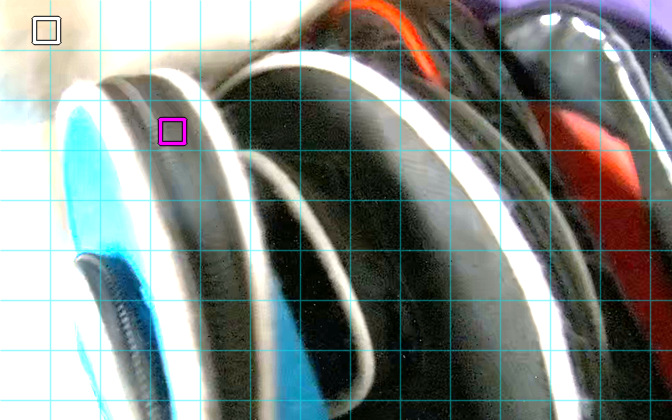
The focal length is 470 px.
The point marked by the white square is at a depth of 10.8 cm.
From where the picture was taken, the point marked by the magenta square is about 8.2 cm away.
